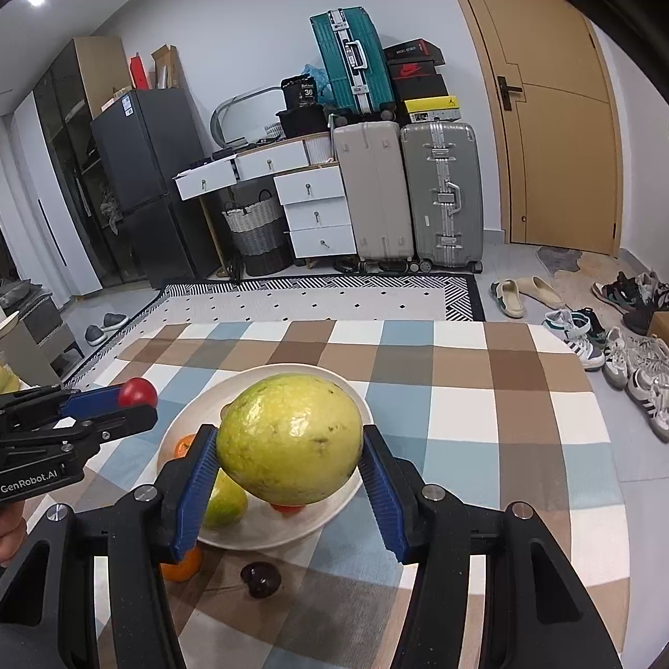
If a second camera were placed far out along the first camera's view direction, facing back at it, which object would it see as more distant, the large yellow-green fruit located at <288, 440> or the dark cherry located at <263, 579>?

The large yellow-green fruit

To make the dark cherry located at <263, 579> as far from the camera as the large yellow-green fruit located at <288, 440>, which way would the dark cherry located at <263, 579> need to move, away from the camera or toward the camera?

Toward the camera

